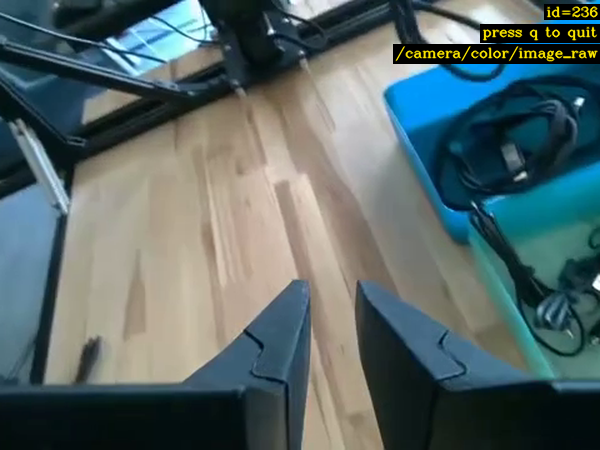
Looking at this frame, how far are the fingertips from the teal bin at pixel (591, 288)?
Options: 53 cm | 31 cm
31 cm
